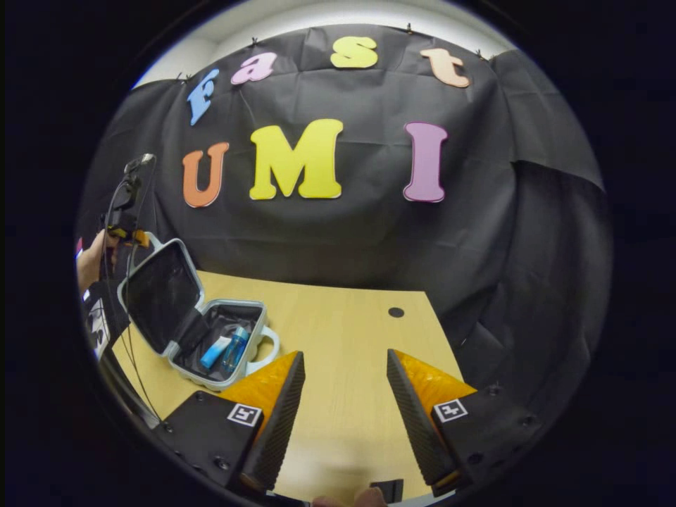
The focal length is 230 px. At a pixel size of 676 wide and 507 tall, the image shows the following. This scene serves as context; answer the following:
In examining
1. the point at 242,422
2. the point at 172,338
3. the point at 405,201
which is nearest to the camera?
the point at 242,422

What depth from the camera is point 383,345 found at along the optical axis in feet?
1.87

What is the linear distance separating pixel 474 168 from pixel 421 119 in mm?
292

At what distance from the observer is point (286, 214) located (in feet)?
2.76

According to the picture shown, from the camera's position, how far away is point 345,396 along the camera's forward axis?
0.40 meters

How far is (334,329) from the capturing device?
2.085ft

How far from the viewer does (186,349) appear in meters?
0.44

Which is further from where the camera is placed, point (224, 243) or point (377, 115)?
point (224, 243)

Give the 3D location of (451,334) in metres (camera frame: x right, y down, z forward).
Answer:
(0.582, 0.453, 1.014)

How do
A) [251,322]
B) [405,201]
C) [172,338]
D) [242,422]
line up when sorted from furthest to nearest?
1. [405,201]
2. [251,322]
3. [172,338]
4. [242,422]

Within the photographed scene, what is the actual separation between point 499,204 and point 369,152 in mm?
570

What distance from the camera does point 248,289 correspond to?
0.86 metres

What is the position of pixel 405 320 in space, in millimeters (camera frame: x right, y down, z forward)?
(214, 236, 680)

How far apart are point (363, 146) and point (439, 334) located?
2.412 feet

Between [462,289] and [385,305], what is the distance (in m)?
0.41

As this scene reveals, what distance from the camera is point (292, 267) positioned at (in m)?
0.93

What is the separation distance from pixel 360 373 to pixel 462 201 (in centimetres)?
75.9

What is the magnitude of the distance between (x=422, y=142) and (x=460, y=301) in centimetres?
77.1

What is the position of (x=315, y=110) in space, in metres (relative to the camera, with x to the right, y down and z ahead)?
(-0.082, -0.604, 0.698)

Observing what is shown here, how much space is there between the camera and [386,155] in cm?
72.6

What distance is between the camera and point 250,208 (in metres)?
0.86

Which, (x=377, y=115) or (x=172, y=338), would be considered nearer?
(x=172, y=338)

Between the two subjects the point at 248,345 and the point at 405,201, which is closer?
the point at 248,345
